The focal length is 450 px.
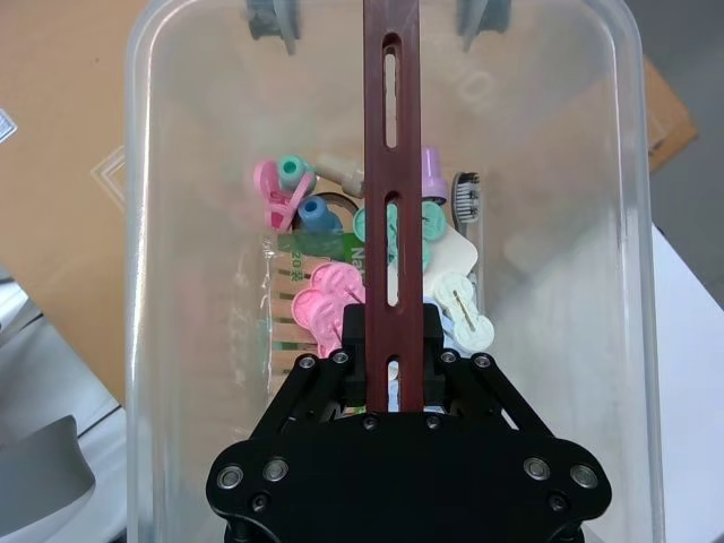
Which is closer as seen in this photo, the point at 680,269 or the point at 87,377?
the point at 680,269

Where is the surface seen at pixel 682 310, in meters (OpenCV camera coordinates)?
(0.318, 0.038, 0.433)

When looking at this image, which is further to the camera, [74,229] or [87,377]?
[87,377]

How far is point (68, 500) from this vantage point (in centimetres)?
43.2

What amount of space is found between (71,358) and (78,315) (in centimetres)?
17.8

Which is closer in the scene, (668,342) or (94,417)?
(668,342)

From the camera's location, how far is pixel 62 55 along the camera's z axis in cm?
44.8

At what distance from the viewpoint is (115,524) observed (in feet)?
2.341

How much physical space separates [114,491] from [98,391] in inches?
8.55

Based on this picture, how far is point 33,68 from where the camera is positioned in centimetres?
44.7

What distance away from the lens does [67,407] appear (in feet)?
1.915

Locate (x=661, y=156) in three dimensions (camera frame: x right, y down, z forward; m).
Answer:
(0.322, -0.123, 0.469)

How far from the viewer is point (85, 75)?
1.473 feet

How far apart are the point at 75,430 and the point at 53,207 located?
0.795 feet

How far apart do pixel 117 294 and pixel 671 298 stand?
0.560 metres

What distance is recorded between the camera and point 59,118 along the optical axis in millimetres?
449

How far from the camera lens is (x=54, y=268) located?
455mm

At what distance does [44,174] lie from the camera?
0.451 m

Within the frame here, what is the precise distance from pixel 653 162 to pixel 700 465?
1.027 feet

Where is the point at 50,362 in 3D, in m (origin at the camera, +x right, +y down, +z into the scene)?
(-0.412, 0.121, 0.585)

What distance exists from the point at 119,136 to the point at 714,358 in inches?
25.17
